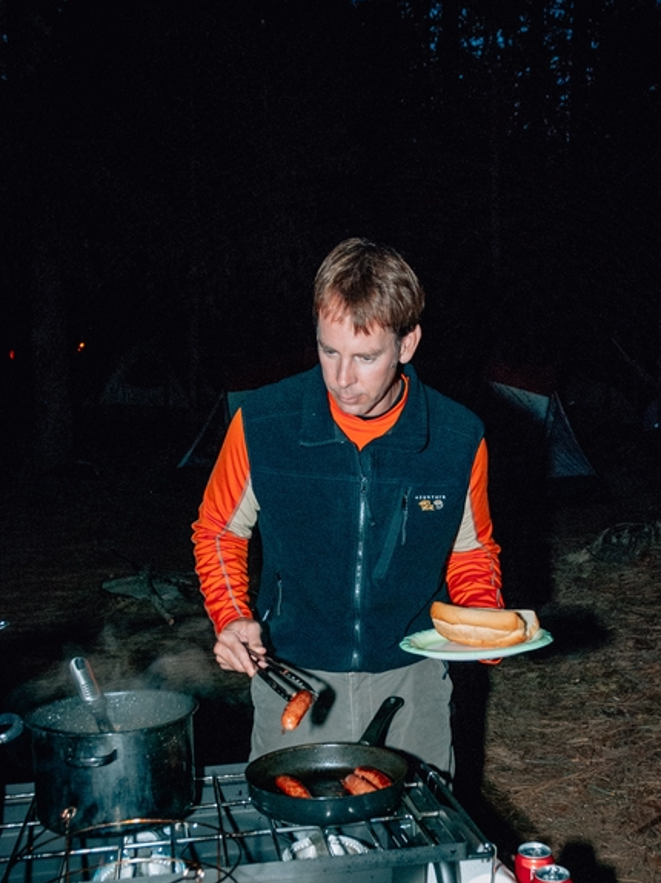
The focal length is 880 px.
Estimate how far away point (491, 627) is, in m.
2.754
